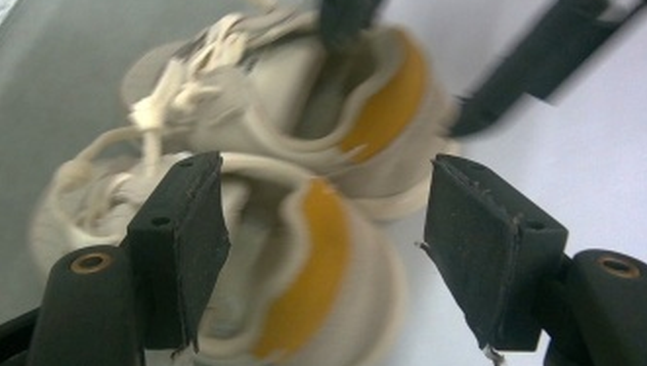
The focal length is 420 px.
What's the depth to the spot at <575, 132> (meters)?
Roughly 0.192 m
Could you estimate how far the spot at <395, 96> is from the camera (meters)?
Roughly 0.118 m
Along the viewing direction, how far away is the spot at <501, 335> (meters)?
Roughly 0.075 m
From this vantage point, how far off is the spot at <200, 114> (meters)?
Roughly 0.134 m
